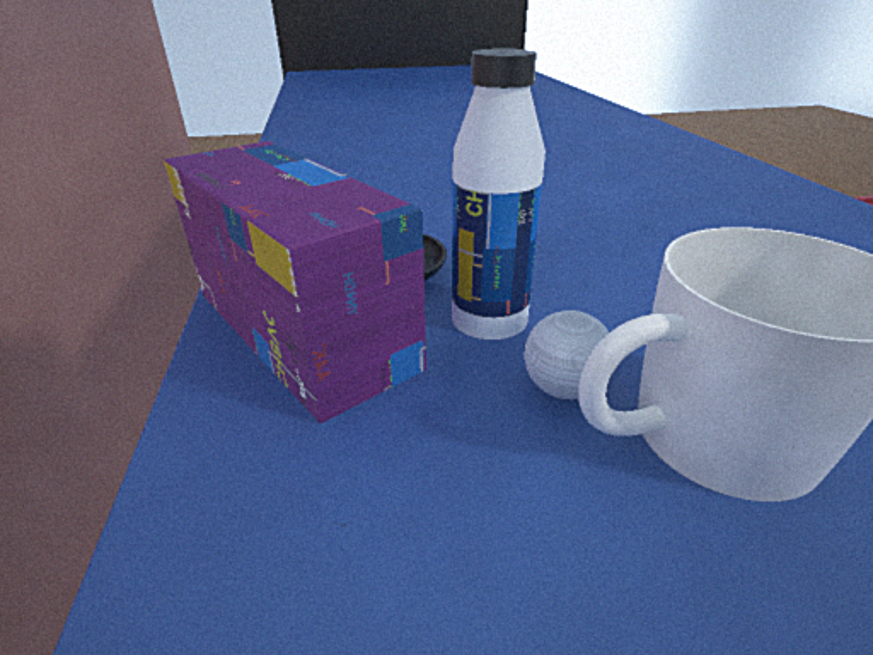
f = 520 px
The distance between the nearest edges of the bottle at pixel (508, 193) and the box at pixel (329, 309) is 39 mm.
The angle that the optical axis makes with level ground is 33°.
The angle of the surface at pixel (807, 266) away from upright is 2°.
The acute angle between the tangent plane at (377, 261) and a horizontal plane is 90°.
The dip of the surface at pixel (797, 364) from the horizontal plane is 88°.
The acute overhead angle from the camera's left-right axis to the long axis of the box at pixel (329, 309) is 50°.
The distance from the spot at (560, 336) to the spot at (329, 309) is 103 mm.
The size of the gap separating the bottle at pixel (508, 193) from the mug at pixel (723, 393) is 73 mm.
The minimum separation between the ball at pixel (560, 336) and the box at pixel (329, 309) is 50 mm.
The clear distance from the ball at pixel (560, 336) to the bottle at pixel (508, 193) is 30 mm.
